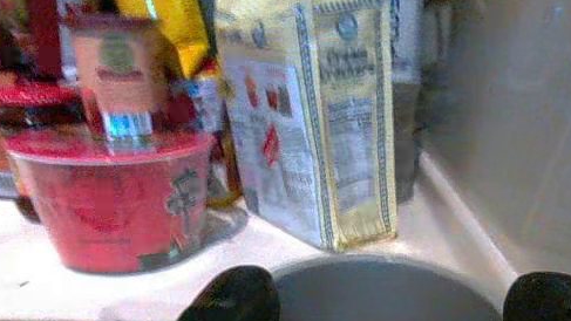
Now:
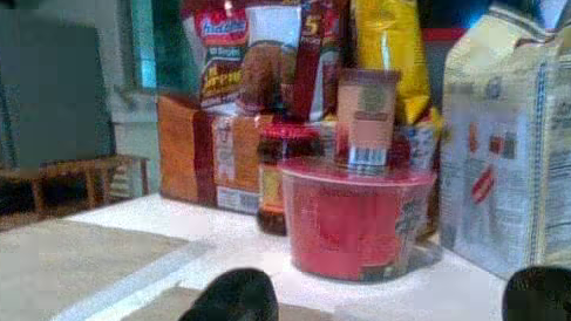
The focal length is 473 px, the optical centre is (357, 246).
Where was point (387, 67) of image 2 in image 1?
[146, 9]
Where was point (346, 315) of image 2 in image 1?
[112, 320]
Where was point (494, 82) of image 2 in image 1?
[258, 29]
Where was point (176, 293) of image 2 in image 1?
out of view
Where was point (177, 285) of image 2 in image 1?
out of view
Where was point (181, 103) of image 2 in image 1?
out of view
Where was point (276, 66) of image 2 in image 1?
out of view
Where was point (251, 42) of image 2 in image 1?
out of view
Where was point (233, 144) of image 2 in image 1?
out of view
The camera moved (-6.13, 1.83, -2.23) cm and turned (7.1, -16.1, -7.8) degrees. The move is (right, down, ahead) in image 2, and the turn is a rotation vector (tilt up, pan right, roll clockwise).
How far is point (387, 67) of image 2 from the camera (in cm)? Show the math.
Match in image 1: (146, 9)
Lens distortion: small
With the camera's turn undone = (146, 9) rotated by (-7.1, 16.1, 7.8) degrees = (323, 77)
Parallax in x = 323 − 387 = -64 px
Pixels from centre = 323 − 357 = -34 px
Depth = (focal length × move right − pixels from centre × move ahead) / parallax = (473 × (-6.13) − (-34) × (-2.23)) / (-64) = (-2899.49 − 75.82) / (-64) = -2975.31 / (-64) = 46.5 cm
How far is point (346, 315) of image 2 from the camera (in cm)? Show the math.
Match in image 1: (112, 320)
Lens distortion: small
With the camera's turn undone = (112, 320) rotated by (-7.1, 16.1, 7.8) degrees = (248, 348)
Parallax in x = 248 − 346 = -98 px
Pixels from centre = 248 − 357 = -109 px
Depth = (focal length × move right − pixels from centre × move ahead) / parallax = (473 × (-6.13) − (-109) × (-2.23)) / (-98) = (-2899.49 − 243.07) / (-98) = -3142.56 / (-98) = 32.1 cm
